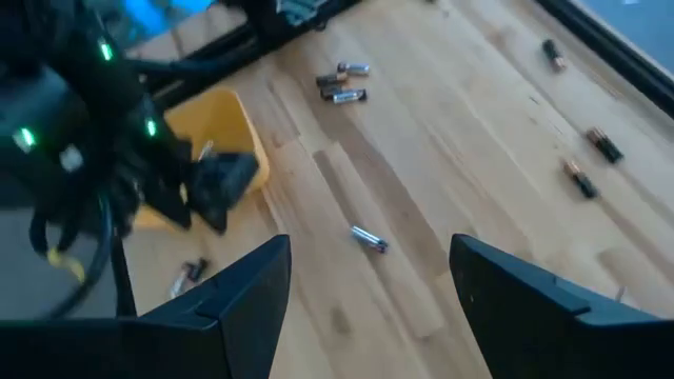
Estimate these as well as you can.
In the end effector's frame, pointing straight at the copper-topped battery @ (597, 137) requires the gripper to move down.
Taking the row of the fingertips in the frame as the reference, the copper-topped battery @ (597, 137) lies above it.
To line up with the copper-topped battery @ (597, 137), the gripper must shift right.
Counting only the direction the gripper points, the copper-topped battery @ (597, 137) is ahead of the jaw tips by 32 cm.
